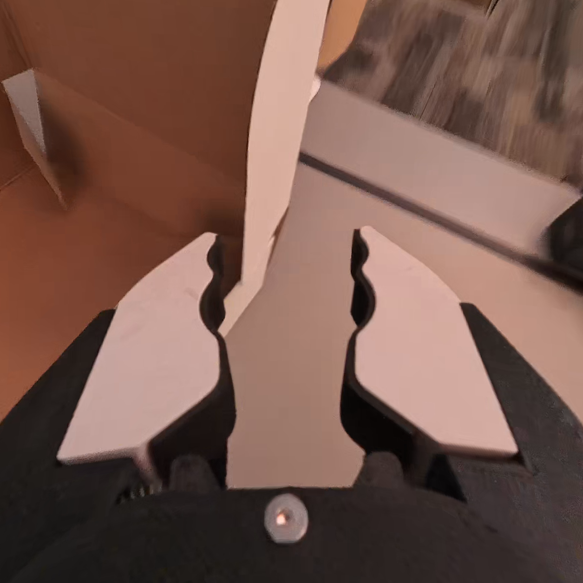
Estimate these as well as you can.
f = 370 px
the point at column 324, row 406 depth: 360 millimetres
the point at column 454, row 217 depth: 483 millimetres
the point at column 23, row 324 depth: 350 millimetres
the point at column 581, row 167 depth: 1654 millimetres
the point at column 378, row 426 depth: 71 millimetres
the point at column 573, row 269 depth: 468 millimetres
